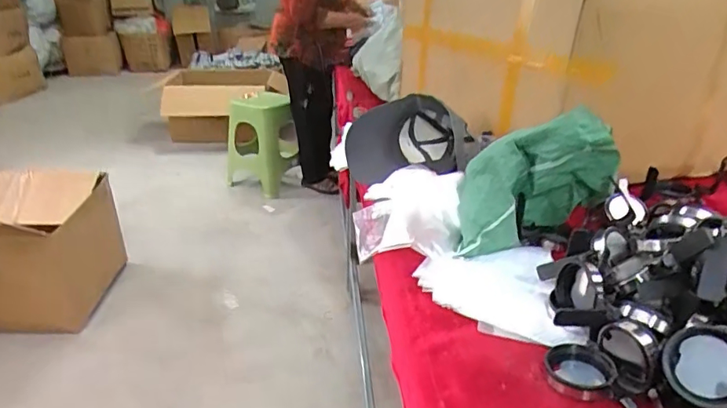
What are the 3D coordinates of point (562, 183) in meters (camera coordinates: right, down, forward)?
(0.298, -0.031, 0.791)

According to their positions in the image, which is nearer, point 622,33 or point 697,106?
point 622,33

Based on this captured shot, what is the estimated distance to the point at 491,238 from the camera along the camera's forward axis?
2.547 ft

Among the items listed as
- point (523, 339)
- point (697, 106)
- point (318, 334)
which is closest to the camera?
point (523, 339)

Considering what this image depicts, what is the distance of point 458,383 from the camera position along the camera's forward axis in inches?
21.72

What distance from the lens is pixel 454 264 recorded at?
30.22 inches

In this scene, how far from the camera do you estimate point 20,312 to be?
1484mm

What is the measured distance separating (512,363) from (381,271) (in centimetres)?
27.2

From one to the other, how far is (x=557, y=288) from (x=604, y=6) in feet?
1.698

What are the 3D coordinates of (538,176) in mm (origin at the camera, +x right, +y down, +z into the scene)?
(257, -40, 778)

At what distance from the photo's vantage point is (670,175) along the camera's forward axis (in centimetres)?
110.2

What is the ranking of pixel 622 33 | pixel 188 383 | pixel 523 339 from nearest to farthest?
pixel 523 339
pixel 622 33
pixel 188 383

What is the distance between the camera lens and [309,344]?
157.3 cm

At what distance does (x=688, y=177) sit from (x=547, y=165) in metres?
0.529

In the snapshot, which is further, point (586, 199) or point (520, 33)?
point (520, 33)

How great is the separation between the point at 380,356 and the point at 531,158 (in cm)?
86.2

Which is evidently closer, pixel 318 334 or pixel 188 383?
pixel 188 383

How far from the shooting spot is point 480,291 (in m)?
0.702

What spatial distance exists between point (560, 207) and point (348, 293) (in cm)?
115.4

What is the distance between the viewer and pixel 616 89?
990mm

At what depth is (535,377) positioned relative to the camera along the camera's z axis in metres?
0.565

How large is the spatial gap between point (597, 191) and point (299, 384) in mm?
969

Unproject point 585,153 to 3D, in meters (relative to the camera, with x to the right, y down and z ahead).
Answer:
(0.315, -0.072, 0.750)
